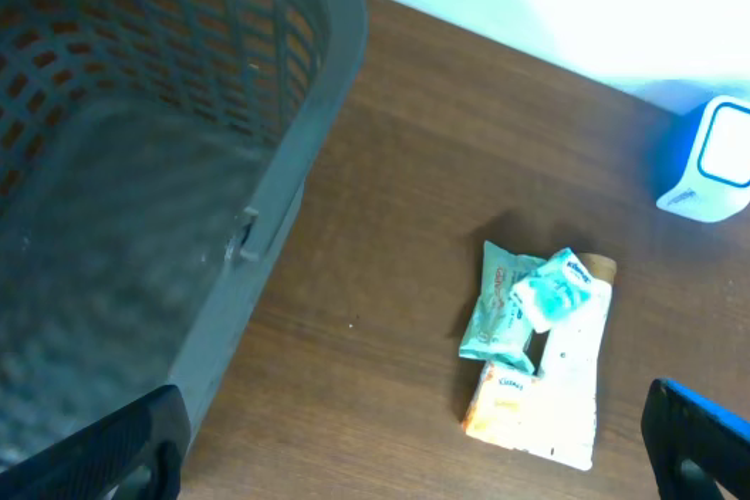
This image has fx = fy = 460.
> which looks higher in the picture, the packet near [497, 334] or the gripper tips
The packet near [497, 334].
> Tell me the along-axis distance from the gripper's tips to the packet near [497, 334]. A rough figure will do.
31 centimeters.
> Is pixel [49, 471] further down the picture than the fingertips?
Yes.
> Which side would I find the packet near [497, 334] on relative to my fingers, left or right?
Right.
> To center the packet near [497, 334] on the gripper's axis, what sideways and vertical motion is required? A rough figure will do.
Right 8 centimeters and down 22 centimeters.
